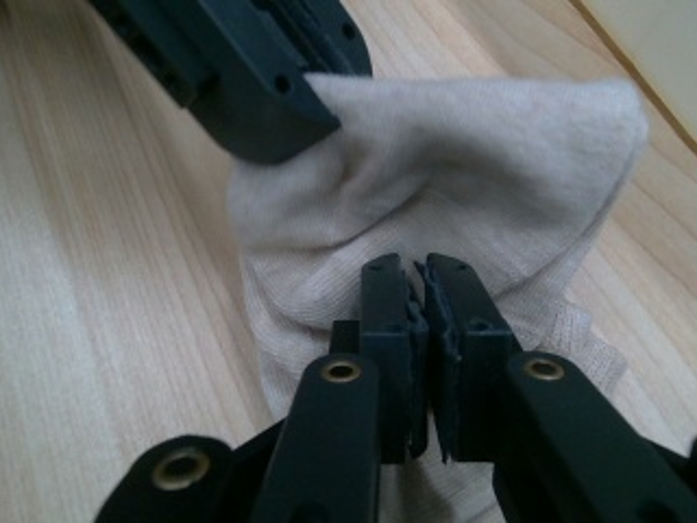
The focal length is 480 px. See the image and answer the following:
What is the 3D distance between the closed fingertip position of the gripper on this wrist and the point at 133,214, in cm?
7.4

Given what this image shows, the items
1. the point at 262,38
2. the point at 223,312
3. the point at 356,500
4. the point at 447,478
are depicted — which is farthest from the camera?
the point at 223,312

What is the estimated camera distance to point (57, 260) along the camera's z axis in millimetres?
121

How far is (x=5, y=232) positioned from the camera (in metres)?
0.123

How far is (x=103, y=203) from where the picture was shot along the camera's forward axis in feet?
0.417

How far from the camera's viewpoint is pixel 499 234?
8.6cm

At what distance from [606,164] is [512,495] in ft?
0.175

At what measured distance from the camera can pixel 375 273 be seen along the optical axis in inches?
3.30

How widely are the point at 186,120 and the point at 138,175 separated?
0.021m

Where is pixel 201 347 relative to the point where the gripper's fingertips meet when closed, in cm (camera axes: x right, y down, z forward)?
(-4.9, 1.4, 0.2)

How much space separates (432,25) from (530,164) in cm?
10.4

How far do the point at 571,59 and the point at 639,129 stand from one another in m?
0.096

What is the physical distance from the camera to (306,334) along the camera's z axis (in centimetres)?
9.7

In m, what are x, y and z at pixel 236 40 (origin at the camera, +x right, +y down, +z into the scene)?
(-0.016, -0.033, 0.071)

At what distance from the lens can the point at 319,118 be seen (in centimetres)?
7.9

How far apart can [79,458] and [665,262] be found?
153 millimetres

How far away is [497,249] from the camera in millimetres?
86

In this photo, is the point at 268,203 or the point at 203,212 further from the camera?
the point at 203,212

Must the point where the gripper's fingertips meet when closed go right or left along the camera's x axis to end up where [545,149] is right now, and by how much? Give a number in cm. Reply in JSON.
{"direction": "right", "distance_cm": 1.7}

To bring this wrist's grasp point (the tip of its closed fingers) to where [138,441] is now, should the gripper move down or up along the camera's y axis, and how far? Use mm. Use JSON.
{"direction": "down", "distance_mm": 33}

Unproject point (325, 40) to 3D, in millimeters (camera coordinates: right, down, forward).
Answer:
(-4, -39, 83)

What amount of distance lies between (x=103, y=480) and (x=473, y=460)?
0.261 ft

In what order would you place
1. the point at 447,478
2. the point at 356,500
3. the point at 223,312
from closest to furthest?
the point at 356,500 < the point at 447,478 < the point at 223,312

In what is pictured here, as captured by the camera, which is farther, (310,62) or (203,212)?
(203,212)

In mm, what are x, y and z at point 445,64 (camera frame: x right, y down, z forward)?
(31, -64, 151)

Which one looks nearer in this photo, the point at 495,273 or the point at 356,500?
the point at 356,500

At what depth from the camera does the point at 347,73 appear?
0.086 metres
